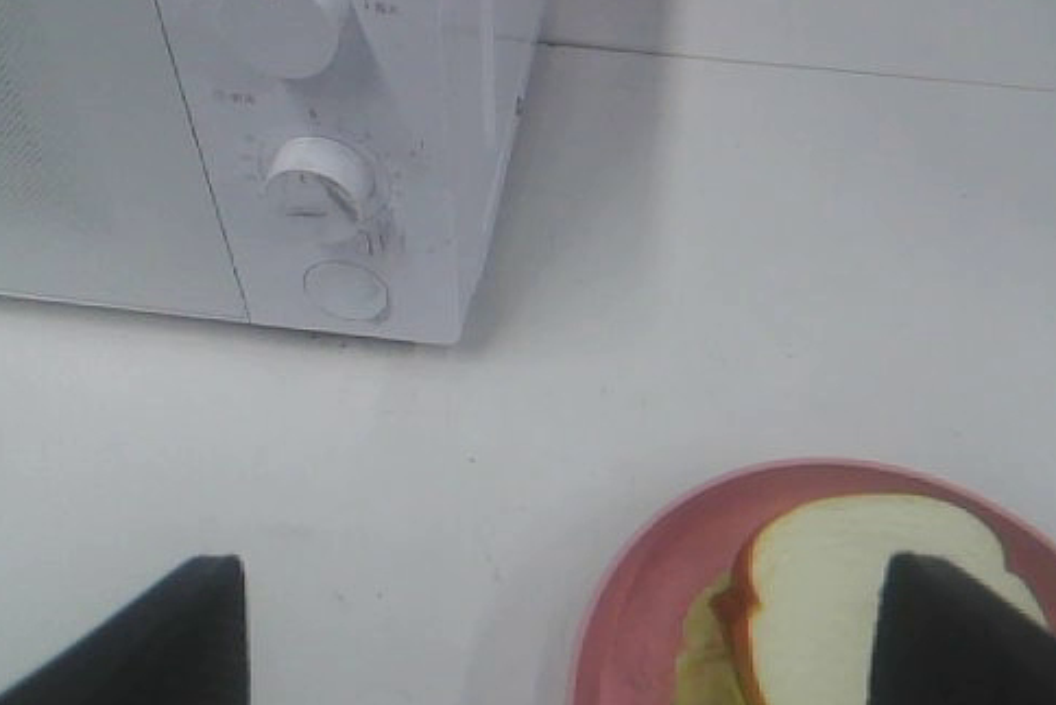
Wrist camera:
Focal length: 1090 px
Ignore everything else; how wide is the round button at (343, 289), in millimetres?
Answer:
The round button at (343, 289): about 34 mm.
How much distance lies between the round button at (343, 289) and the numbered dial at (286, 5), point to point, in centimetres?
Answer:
I get 14.5 cm.
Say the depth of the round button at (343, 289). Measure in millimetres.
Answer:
449 mm or so.
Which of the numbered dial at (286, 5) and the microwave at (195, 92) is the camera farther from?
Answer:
The microwave is more distant.
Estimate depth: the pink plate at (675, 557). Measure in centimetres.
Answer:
That's 41.0 cm.
